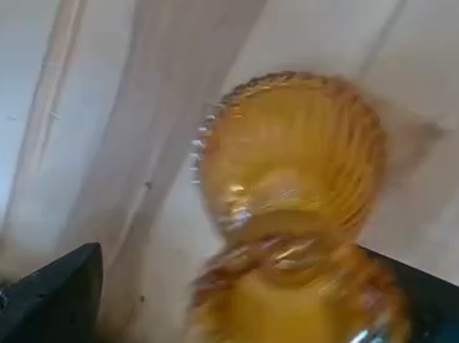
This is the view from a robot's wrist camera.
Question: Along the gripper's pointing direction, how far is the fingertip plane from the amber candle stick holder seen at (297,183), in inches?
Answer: 0.5 in

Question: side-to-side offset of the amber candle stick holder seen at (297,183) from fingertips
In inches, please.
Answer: right 0.9 in

